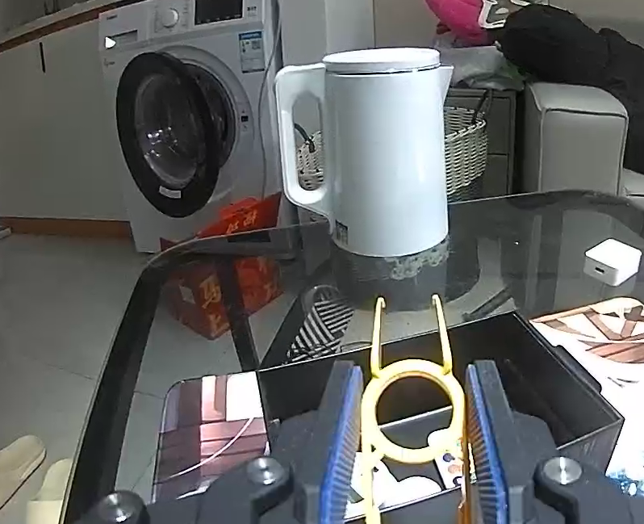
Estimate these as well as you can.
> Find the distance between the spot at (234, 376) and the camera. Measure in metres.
Approximately 0.395 metres
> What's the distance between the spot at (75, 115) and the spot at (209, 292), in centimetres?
Approximately 144.5 centimetres
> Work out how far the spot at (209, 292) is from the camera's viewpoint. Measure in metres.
Approximately 0.537 metres
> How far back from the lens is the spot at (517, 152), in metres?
Approximately 1.284 metres
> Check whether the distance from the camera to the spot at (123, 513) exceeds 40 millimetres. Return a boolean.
True
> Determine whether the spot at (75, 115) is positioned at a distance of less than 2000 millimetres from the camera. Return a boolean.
True
